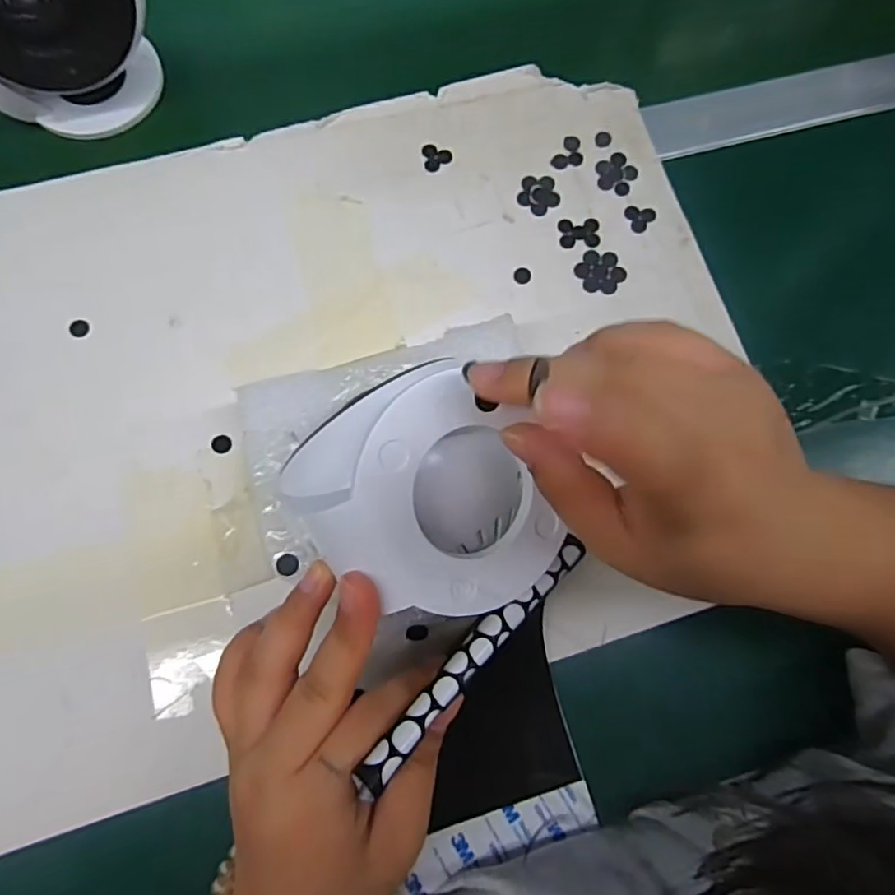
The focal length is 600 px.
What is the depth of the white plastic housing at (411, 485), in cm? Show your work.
Opposite edges: (360, 396), (505, 605)
Real size ≈ 9.2 cm
Apparent size = sqrt((505 - 360)^2 + (605 - 396)^2) = 254 px
Depth = focal length * real size / apparent size = 600 * 9.2 / 254 = 21.7 cm
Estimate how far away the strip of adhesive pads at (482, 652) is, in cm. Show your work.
Opposite edges: (574, 536), (358, 791)
Real size ≈ 12.0 cm
Apparent size = sqrt((574 - 358)^2 + (791 - 536)^2) = 334 px
Depth = focal length * real size / apparent size = 600 * 12.0 / 334 = 21.6 cm
